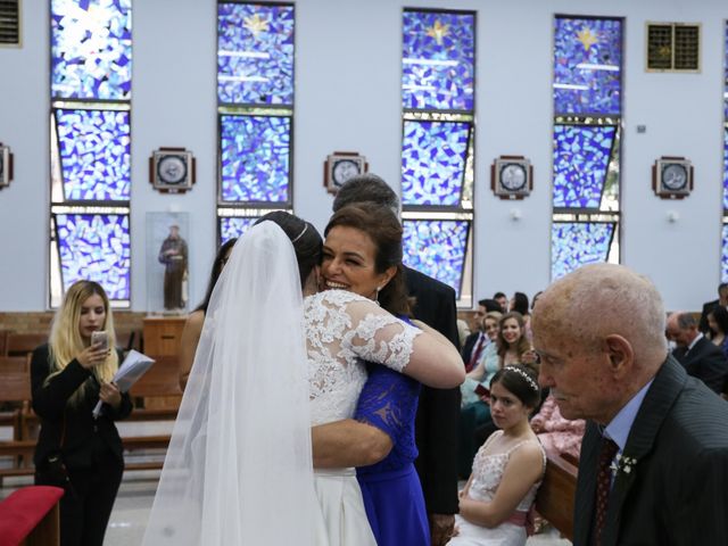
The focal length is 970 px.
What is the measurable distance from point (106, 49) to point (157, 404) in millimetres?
5581

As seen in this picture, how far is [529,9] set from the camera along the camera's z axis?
1502cm

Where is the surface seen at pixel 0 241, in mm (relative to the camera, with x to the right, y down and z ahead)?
(-5144, -443, 13688)

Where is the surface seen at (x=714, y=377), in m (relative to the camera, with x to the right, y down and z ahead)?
(2.63, 0.78, 7.24)

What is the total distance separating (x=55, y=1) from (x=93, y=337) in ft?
37.3

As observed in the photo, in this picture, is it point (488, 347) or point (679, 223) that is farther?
point (679, 223)

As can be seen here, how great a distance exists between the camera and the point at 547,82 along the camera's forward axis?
15.0 meters

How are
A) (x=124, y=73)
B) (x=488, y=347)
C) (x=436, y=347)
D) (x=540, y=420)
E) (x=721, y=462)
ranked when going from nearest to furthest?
(x=721, y=462) → (x=436, y=347) → (x=540, y=420) → (x=488, y=347) → (x=124, y=73)

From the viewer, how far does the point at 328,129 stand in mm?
14500

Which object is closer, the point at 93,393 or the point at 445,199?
the point at 93,393

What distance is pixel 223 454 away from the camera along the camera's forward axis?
2.14m

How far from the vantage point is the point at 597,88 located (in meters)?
15.4

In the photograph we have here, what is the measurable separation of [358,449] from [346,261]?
1.43 feet

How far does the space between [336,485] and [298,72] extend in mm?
12754

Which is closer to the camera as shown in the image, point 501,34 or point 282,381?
point 282,381

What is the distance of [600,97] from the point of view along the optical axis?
1536cm

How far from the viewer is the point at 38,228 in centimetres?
1379

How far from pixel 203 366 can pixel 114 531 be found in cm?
419

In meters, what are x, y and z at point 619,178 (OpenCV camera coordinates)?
(4.06, -1.51, 15.38)

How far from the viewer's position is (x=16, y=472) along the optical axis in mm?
7043

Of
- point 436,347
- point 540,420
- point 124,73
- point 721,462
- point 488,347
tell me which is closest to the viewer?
point 721,462

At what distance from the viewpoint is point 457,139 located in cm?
1506

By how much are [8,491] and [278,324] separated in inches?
224
